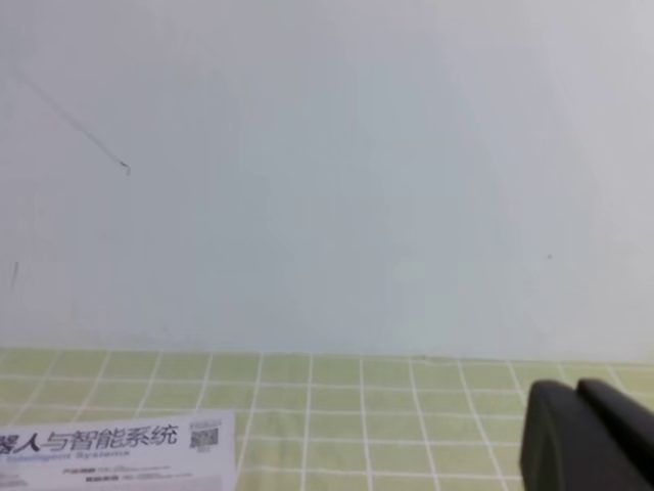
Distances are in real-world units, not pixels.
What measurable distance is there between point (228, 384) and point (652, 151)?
43.0cm

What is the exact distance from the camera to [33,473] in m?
0.445

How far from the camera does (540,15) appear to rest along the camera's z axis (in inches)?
19.56

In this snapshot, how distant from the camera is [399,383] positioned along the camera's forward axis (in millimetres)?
584

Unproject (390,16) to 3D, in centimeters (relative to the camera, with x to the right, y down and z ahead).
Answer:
(5.9, -19.5, 49.3)

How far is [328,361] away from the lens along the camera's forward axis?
0.611 m

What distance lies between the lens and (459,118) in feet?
1.752

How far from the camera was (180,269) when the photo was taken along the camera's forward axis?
0.589 metres

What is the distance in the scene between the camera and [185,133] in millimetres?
535

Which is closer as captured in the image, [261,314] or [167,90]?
[167,90]

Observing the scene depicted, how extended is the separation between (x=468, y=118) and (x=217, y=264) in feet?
0.860

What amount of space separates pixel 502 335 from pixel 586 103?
23.3cm

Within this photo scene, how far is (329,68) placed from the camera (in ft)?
1.676

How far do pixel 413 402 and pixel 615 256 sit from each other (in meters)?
0.242

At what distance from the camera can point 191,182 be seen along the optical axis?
1.821 ft

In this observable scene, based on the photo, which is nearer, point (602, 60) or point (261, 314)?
point (602, 60)

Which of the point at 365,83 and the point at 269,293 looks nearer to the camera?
the point at 365,83

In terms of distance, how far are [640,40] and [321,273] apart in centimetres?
33.2

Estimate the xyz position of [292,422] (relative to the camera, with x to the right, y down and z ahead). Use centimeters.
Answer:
(-1.9, 13.1, 51.8)

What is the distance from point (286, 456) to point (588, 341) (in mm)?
345

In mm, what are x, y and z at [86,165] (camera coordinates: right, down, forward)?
(-201, -87, 547)
